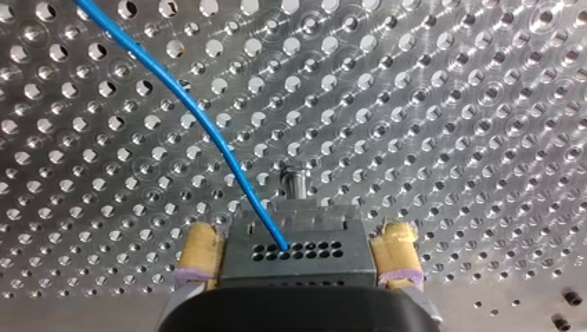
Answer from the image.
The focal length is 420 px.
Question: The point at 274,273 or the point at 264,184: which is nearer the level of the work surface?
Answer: the point at 264,184

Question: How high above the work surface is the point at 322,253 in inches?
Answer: 4.9 in

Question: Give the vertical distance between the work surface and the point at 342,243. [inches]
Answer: 4.8 in

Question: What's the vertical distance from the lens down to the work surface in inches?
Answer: 8.7 in

